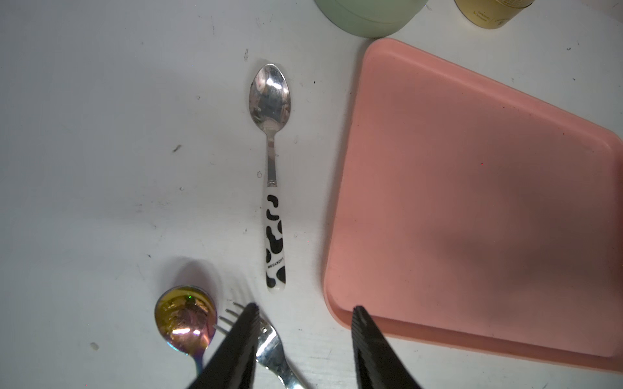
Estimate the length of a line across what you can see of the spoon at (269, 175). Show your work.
True span ~ 18.8 cm
Edges: (269, 63), (269, 290)
Span in pixels = 290 - 63 = 227 px
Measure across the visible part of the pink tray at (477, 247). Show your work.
True span ~ 27.8 cm
Edges: (469, 348), (514, 90)
Span in pixels = sqrt((514 - 469)**2 + (348 - 90)**2) = 262 px
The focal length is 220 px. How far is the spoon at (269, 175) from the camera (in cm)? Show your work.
Distance from the camera = focal length * true span / span in pixels = 220 * 18.8 / 227 = 18.2 cm
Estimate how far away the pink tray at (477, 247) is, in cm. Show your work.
Distance from the camera = focal length * true span / span in pixels = 220 * 27.8 / 262 = 23.3 cm
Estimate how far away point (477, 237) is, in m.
0.23
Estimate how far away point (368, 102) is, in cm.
22.5
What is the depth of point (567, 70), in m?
0.30
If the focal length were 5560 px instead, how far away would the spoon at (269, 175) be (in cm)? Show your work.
Distance from the camera = focal length * true span / span in pixels = 5560 * 18.8 / 227 = 460.5 cm
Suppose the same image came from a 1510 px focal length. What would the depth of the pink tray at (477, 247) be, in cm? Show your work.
Distance from the camera = focal length * true span / span in pixels = 1510 * 27.8 / 262 = 160.2 cm
